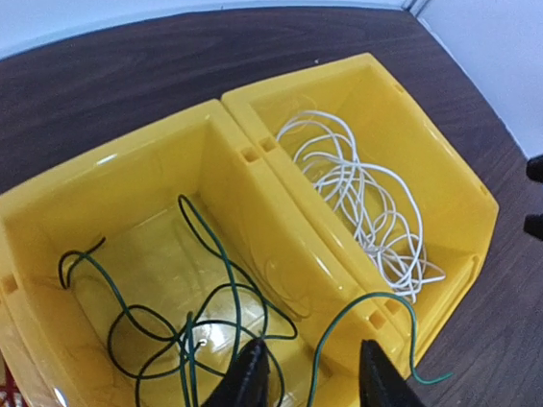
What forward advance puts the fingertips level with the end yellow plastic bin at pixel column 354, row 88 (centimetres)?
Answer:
Measured along the approach axis, the fingertips are short of the end yellow plastic bin at pixel column 354, row 88 by 16.3 centimetres.
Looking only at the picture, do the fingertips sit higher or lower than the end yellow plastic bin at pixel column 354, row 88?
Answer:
In the picture, the fingertips appear lower than the end yellow plastic bin at pixel column 354, row 88.
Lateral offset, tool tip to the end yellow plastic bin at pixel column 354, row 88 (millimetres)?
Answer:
The side-to-side move that centers the gripper on the end yellow plastic bin at pixel column 354, row 88 is 28 millimetres to the right.
